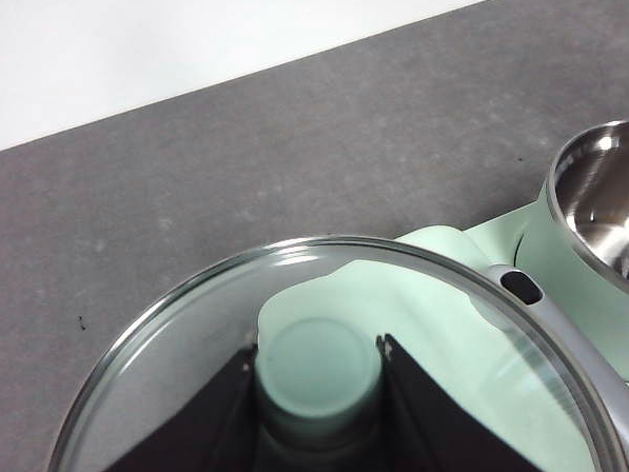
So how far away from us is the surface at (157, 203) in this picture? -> 497 millimeters.
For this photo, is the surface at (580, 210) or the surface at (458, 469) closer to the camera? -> The surface at (458, 469).
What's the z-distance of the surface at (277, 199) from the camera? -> 492 millimeters.
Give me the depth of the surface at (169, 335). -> 170 millimeters.
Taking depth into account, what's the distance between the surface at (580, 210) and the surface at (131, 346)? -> 321 millimeters.
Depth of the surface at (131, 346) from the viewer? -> 165 millimeters.
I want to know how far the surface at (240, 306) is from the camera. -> 178 millimeters.
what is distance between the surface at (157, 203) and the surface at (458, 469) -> 471 millimeters.
